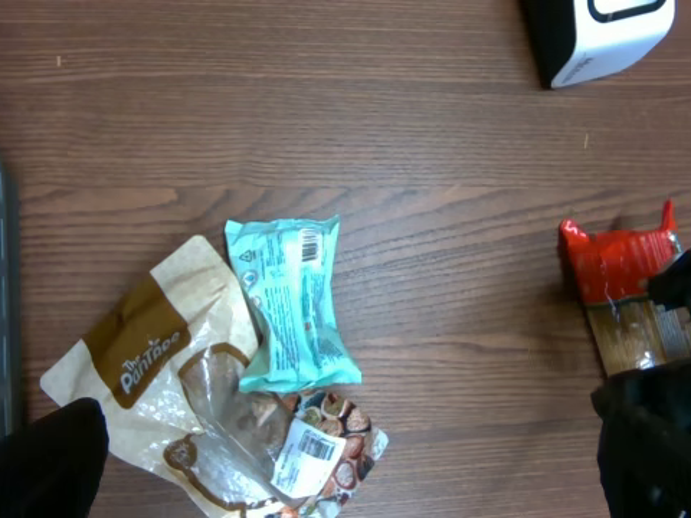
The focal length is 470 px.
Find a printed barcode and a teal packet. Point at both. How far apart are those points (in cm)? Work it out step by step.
Printed barcode: at (317, 448), depth ~ 30.9 cm
Teal packet: at (281, 251), depth ~ 33.7 cm
Gap across the image ~ 13.4 cm
Depth gap = 33.7 - 30.9 = 2.8 cm
Total distance = sqrt(gap across the image**2 + depth gap**2) = sqrt(13.4**2 + 2.8**2) = 13.7 cm
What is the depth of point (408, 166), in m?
0.381
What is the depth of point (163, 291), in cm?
32.6
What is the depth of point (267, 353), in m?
0.323
